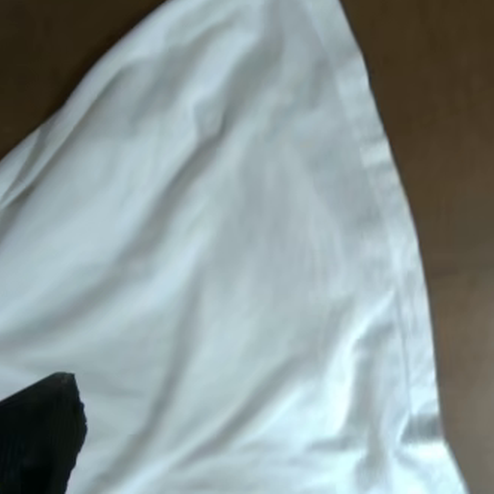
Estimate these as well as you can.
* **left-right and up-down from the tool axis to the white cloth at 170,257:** Left 9.4 centimetres / down 8.6 centimetres
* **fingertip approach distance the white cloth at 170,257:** 21.6 centimetres
